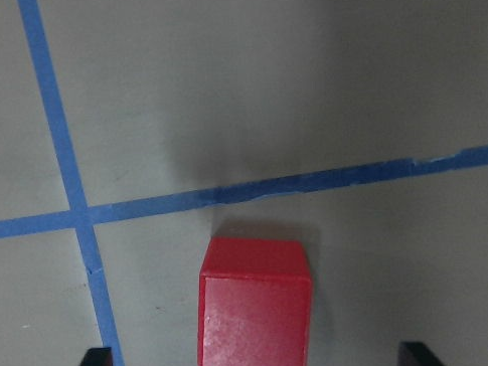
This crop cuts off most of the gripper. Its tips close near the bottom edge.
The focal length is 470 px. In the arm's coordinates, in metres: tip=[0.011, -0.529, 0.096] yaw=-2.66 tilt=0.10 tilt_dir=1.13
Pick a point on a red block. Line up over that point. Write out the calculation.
Red block: pixel (255, 309)
Spot straight below the gripper: (253, 302)
Gap right in the image ≈ 0.001 m
Gap up in the image ≈ -0.003 m
Image right, in the arm's axes = (cos(yaw), sin(yaw)) = (cos(-2.66), sin(-2.66)) = (-0.886, -0.463)
Image up, in the arm's axes = (-sin(yaw), cos(yaw)) = (0.463, -0.886)
Move = gap right · image right + gap up · image up = 0.001 · (-0.886, -0.463) + (-0.003) · (0.463, -0.886) = (-0.002, 0.002) m
Target = tip + move = (0.011, -0.529) + (-0.002, 0.002) = (0.009, -0.527) m
Distance to move = √((-0.002)² + 0.002²) = 0.003 m
Lined up already (within 0.02 m)? 0.003 < 0.02, so yes
